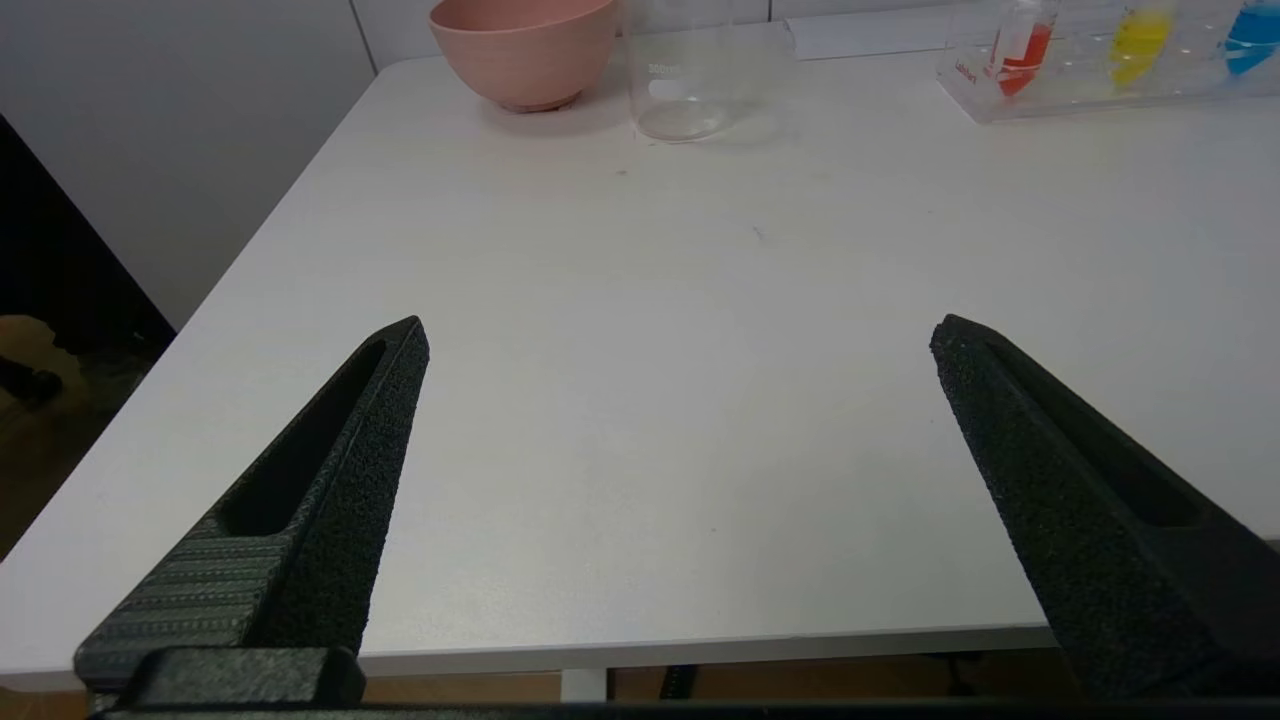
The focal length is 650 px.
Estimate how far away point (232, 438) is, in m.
0.294
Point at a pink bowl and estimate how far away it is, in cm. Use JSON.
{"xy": [526, 48], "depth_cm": 45.1}
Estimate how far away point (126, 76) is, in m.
0.660
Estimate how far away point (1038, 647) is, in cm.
21.3
